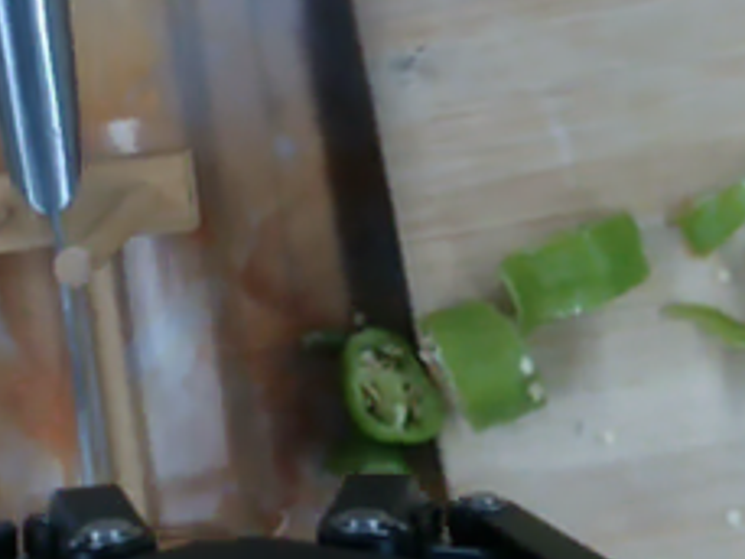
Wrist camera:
**Question:** teleop here, will the slim green chili pepper at (587, 264) fit between the pads at 1cm open? (Y/N)
**Answer:** N.

**Question:** What is the length of the slim green chili pepper at (587, 264) at its widest or tallest, whichever is longer?
**Answer:** ~3.6cm.

